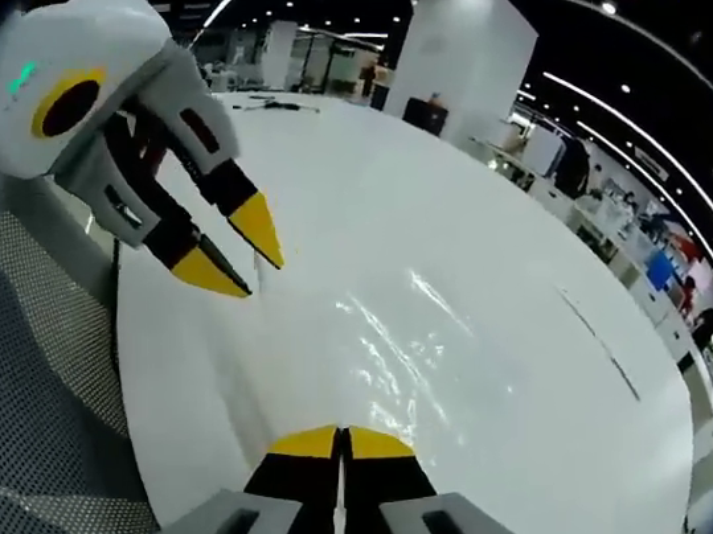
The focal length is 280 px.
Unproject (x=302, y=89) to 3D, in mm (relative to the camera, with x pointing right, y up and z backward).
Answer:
(-1001, 3540, -4622)

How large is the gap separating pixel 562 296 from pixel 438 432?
1.246 ft

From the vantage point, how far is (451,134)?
2151 mm

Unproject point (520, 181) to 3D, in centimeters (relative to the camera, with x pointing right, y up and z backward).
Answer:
(177.2, 94.5, -254.1)

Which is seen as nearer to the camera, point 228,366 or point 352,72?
point 228,366

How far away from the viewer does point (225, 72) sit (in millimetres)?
3510

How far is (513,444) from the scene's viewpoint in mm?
168

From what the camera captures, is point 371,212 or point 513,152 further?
point 513,152

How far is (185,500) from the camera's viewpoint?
0.295 feet

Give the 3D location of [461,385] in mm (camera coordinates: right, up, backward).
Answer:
(88, -96, -205)

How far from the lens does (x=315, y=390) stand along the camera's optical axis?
17.2 centimetres

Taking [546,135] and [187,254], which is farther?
[546,135]

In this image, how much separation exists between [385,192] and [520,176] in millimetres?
2830

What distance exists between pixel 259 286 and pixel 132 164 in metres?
0.153

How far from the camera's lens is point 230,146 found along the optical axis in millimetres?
115

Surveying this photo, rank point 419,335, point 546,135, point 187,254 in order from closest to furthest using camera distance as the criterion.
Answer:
point 187,254
point 419,335
point 546,135

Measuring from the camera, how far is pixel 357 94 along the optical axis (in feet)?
14.722

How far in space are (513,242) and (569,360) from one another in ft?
0.882

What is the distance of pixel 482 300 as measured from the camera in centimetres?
30.2

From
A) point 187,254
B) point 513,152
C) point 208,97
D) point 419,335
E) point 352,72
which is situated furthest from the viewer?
point 352,72

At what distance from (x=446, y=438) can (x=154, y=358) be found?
217 millimetres

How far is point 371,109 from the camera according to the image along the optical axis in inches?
55.29

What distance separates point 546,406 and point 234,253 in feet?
1.142
